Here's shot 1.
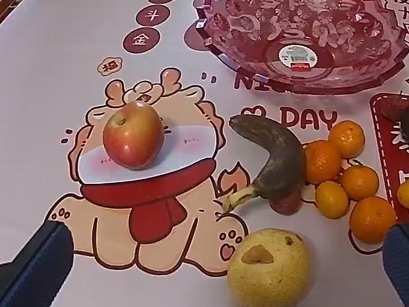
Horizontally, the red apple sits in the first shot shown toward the left.
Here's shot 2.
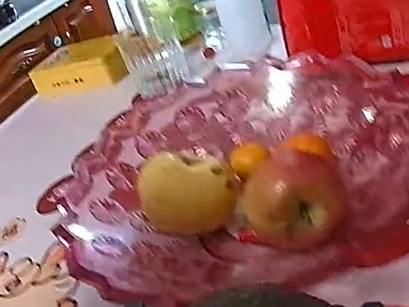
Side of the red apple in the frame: right.
